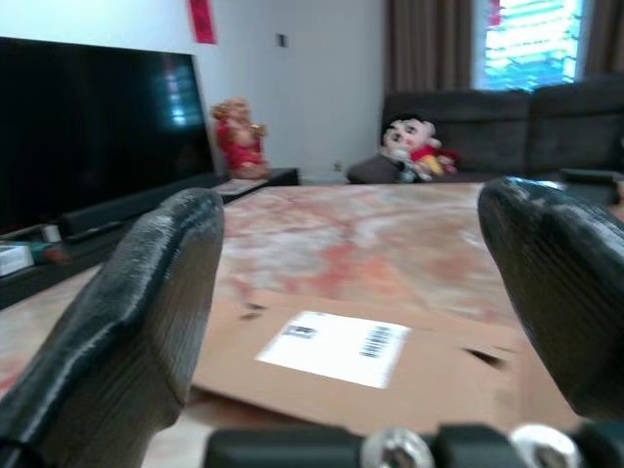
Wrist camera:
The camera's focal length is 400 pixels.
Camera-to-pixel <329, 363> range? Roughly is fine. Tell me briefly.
Depth: 31 cm.

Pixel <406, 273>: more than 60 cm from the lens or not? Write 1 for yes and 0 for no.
0

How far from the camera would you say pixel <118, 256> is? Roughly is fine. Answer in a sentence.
It's 6 cm away.

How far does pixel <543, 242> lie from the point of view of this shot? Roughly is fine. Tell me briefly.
Estimated at 7 cm.

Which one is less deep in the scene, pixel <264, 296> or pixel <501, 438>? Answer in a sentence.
The nearer one is pixel <501, 438>.

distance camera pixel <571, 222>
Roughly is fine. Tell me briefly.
7 cm from the camera.

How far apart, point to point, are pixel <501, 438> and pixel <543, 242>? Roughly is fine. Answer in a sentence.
I'd say 4 cm.

